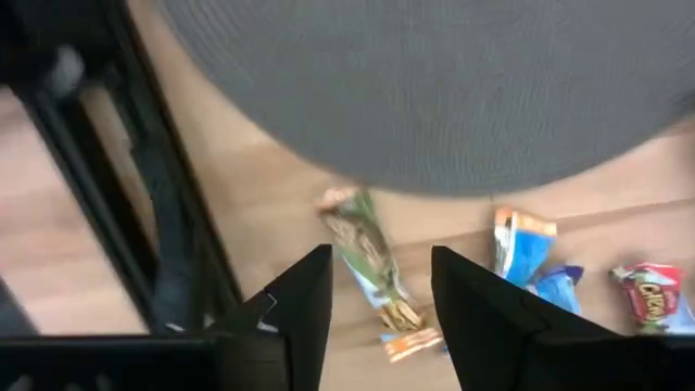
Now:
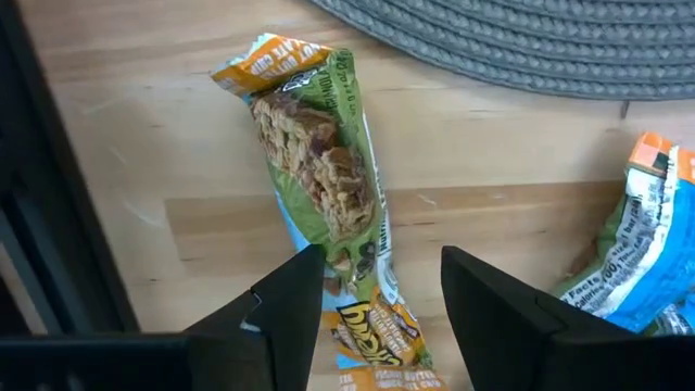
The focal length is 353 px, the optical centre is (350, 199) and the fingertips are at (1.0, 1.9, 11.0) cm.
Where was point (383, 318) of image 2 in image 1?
[404, 306]
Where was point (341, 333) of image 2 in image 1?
[383, 318]
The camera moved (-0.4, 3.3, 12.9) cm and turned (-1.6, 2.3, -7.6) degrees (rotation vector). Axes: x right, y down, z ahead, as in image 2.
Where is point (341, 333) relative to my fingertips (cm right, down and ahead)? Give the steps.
In image 1: (383, 318)
Lens distortion: small, but the point shifts too little to triangulate reliably
Depth by eye ≈ 12.7 cm
Right of the camera = (x − centre x) × depth ÷ focal length = (341 − 350) × 12.7 ÷ 353 = -0.3 cm
Down from the camera = (y − centre y) × depth ÷ focal length = (333 − 199) × 12.7 ÷ 353 = 4.8 cm
From the fingertips = (right, down, depth) − fingertips = (-0.3, 4.8, 12.7) − (1.0, 1.9, 11.0) = (-1.3, 2.9, 1.7) cm
Between the fingers? no
